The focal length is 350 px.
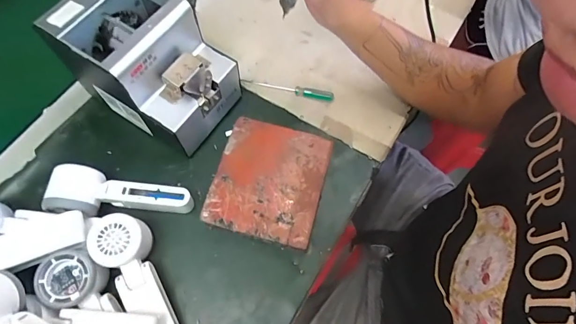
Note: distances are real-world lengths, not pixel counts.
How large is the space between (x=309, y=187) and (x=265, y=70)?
0.217m

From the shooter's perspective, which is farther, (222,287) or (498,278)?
(222,287)

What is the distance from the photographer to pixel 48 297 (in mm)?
369

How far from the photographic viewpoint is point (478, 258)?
29.7 centimetres

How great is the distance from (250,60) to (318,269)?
0.329m

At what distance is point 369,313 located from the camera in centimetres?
54.2

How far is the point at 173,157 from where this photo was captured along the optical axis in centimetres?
48.9

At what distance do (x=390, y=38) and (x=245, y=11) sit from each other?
0.862 feet

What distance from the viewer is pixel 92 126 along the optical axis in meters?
0.500

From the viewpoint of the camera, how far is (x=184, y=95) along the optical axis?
428 mm

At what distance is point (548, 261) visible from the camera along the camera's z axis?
223mm

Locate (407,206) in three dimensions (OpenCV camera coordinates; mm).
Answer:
(206, 77, 610)

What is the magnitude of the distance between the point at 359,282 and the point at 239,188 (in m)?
0.281

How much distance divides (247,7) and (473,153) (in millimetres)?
838

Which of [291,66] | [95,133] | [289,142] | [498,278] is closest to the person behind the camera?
[498,278]

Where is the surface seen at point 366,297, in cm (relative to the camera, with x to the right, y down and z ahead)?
(12.4, 21.3, 55.6)

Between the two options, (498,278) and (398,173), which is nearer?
(498,278)

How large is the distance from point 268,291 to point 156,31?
1.064 ft

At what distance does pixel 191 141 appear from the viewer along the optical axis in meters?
0.457

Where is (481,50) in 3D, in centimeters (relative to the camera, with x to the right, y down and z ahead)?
(47.1, -27.2, 86.1)

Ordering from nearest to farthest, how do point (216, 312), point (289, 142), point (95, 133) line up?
1. point (216, 312)
2. point (289, 142)
3. point (95, 133)

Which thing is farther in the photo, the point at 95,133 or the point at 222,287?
the point at 95,133

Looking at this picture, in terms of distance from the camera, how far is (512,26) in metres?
0.784
